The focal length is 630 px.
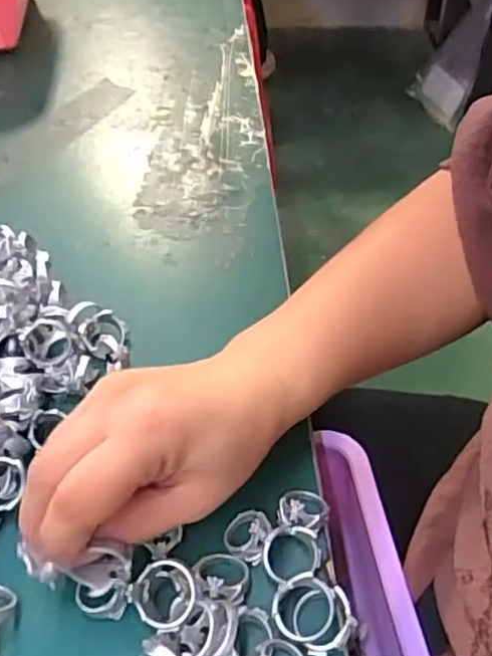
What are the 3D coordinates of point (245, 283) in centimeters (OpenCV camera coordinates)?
(0.0, -3.0, 42.9)

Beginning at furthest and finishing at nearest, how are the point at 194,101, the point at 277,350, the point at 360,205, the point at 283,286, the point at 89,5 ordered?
the point at 360,205 → the point at 89,5 → the point at 194,101 → the point at 283,286 → the point at 277,350

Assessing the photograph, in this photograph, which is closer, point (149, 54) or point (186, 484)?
point (186, 484)

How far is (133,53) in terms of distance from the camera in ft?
2.08

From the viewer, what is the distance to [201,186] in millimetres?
489

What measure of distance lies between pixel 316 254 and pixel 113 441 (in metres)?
1.13

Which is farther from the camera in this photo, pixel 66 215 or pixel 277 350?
pixel 66 215

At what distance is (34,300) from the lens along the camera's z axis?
383 mm

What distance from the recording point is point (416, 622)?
13.56 inches

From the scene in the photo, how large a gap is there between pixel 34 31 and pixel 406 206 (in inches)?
20.17

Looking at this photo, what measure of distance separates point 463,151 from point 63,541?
0.876 feet

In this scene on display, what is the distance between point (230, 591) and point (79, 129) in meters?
0.42

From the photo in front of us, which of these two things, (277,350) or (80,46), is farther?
(80,46)

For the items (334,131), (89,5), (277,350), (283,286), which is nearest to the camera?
(277,350)

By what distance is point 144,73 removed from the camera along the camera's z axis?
0.61 metres

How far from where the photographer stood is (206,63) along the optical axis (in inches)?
24.60

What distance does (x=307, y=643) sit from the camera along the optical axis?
25.9 centimetres

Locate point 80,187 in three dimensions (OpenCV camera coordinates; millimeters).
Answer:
(-127, -109, 503)

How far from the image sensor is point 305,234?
1373 mm

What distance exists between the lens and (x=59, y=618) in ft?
0.91

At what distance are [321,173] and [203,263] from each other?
1.34 metres

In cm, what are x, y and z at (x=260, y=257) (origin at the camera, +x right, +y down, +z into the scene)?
(1.1, -4.8, 43.4)

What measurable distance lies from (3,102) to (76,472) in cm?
46.6
